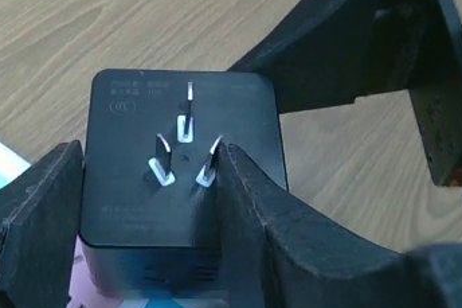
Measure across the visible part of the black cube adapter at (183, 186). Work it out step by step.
True size ~ 7.4 cm
Edge pixels: (180, 295), (187, 72)
Apparent size = sqrt((187 - 180)**2 + (295 - 72)**2) = 223 px
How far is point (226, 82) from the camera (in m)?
0.172
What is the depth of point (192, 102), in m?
0.167
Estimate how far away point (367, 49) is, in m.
0.169
